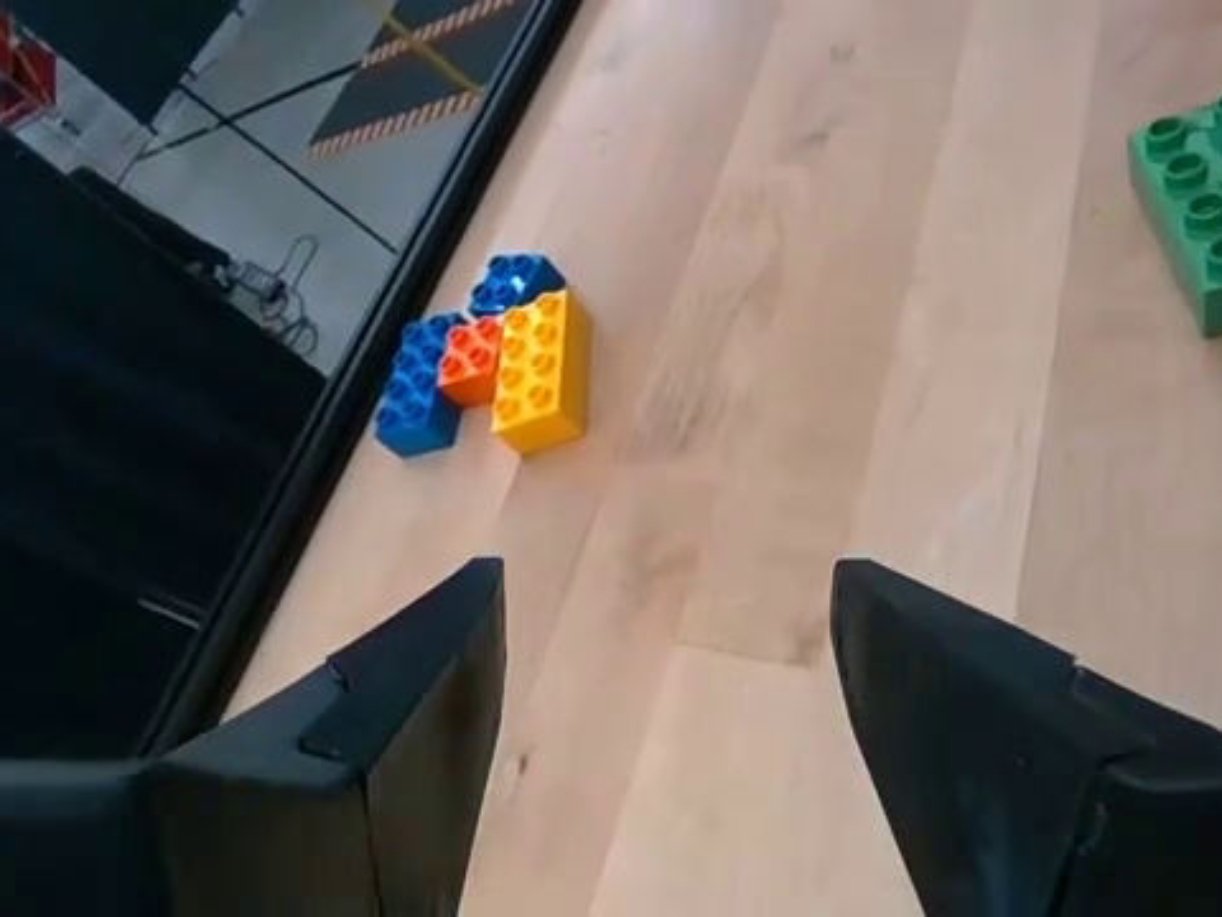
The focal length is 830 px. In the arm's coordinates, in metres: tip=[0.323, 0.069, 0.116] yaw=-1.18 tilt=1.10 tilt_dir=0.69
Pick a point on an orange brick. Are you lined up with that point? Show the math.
Orange brick: pixel (469, 365)
Where the gripper would land, going straight down: (900, 831)
Error right in the picture ≈ -0.131 m
Error up in the picture ≈ 0.201 m
Picture right, in the arm's axes = (cos(yaw), sin(yaw)) = (cos(-1.18), sin(-1.18)) = (0.381, -0.925)
Picture up, in the arm's axes = (-sin(yaw), cos(yaw)) = (0.925, 0.381)
Move = error right × picture right + error up × picture up = -0.131 × (0.381, -0.925) + 0.201 × (0.925, 0.381) = (0.136, 0.198) m
New position = tip + move = (0.323, 0.069) + (0.136, 0.198) = (0.459, 0.267) m
Length of the move = √(0.136² + 0.198²) = 0.240 m
Lined up (within 0.02 m)? 0.240 ≥ 0.02, so no
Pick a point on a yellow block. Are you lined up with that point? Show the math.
Yellow block: pixel (543, 380)
Where the gripper would land, going straight down: (900, 831)
Error right in the picture ≈ -0.092 m
Error up in the picture ≈ 0.173 m
Picture right, in the arm's axes = (cos(yaw), sin(yaw)) = (cos(-1.18), sin(-1.18)) = (0.381, -0.925)
Picture up, in the arm's axes = (-sin(yaw), cos(yaw)) = (0.925, 0.381)
Move = error right × picture right + error up × picture up = -0.092 × (0.381, -0.925) + 0.173 × (0.925, 0.381) = (0.125, 0.151) m
New position = tip + move = (0.323, 0.069) + (0.125, 0.151) = (0.448, 0.220) m
Length of the move = √(0.125² + 0.151²) = 0.196 m
Lined up (within 0.02 m)? 0.196 ≥ 0.02, so no
